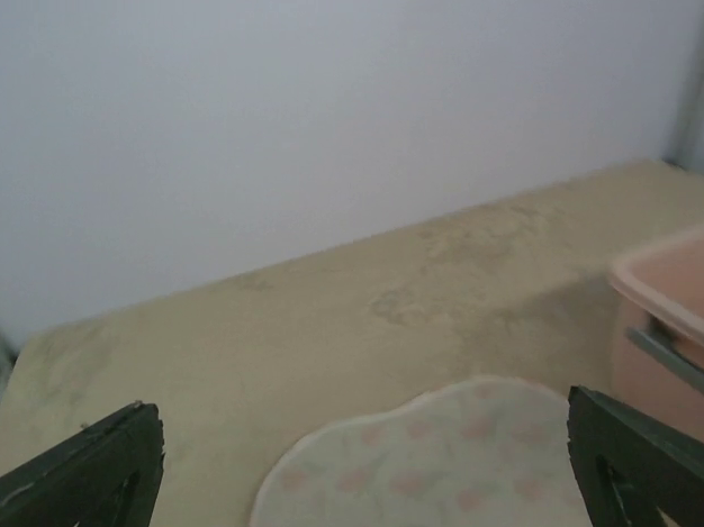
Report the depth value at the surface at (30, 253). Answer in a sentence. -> The camera is separated from the surface at (30, 253) by 55.3cm.
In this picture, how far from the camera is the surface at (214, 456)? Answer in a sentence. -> The z-distance from the camera to the surface at (214, 456) is 41.5cm.
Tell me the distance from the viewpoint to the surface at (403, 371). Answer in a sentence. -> The estimated depth of the surface at (403, 371) from the camera is 47.4cm.
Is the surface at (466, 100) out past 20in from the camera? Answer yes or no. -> yes
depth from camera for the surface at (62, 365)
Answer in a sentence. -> Relative to the camera, the surface at (62, 365) sits at a depth of 54.7cm.
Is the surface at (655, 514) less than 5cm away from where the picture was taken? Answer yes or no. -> no
